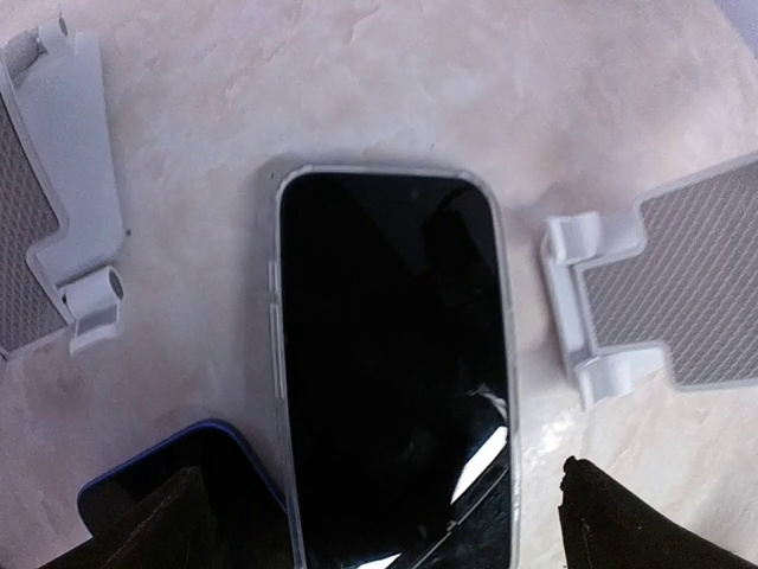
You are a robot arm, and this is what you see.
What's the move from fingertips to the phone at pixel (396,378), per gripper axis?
right: 0.4 cm, up: 1.0 cm, forward: 3.4 cm
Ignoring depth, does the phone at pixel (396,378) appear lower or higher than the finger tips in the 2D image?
higher
